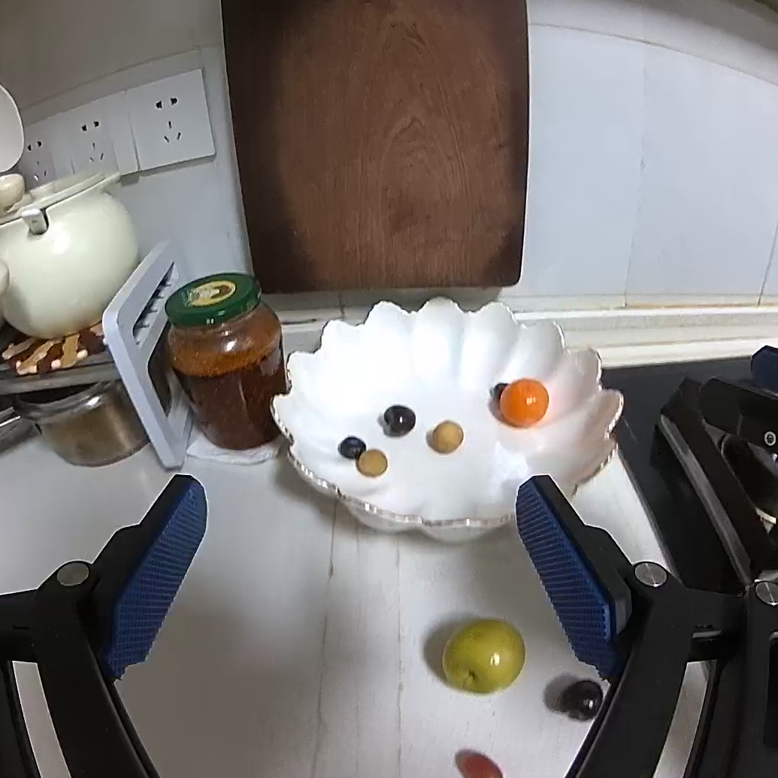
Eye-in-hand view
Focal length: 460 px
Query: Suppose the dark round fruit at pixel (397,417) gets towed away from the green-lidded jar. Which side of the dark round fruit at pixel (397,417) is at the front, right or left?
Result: right
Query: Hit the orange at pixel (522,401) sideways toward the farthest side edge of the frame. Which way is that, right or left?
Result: left
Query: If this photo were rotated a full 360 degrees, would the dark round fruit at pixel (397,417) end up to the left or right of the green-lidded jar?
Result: right
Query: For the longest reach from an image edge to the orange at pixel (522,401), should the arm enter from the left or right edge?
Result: left
